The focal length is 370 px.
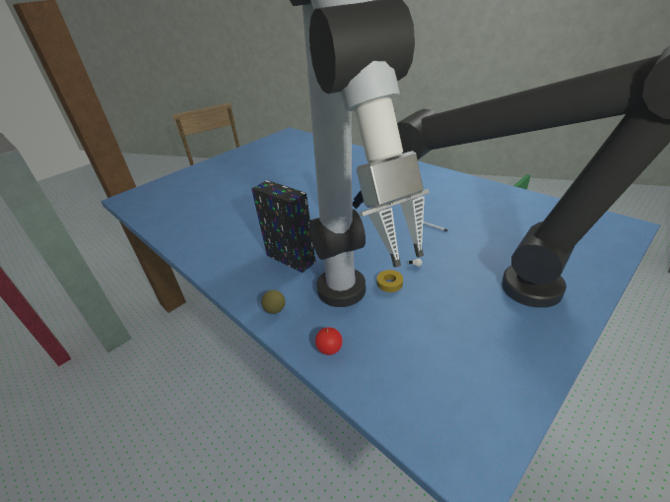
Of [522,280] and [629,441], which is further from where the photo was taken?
[629,441]

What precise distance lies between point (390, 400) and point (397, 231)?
581mm

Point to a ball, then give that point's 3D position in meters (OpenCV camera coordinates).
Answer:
[273,301], at (-0.148, 0.122, 0.894)

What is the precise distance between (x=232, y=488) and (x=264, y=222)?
1086 mm

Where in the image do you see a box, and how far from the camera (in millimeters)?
[285,224], 981 millimeters

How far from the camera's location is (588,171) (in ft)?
2.319

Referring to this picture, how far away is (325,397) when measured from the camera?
29.17 inches

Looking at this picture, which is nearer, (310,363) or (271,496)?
(310,363)

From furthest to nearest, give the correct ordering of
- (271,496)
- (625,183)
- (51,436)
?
1. (51,436)
2. (271,496)
3. (625,183)

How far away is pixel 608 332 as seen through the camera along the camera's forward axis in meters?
1.899

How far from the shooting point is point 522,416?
2.231 feet

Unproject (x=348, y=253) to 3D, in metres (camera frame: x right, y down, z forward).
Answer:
(0.030, 0.006, 0.872)

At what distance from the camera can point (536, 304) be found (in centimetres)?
87.7

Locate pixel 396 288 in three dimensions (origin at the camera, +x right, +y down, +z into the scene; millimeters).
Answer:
(156, 97, 959)

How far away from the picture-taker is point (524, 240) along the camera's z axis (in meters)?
0.854

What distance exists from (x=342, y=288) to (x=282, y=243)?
0.230 metres

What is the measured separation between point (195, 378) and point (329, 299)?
1259mm

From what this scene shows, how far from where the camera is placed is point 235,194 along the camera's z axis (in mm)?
1477

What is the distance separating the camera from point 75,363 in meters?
1.972
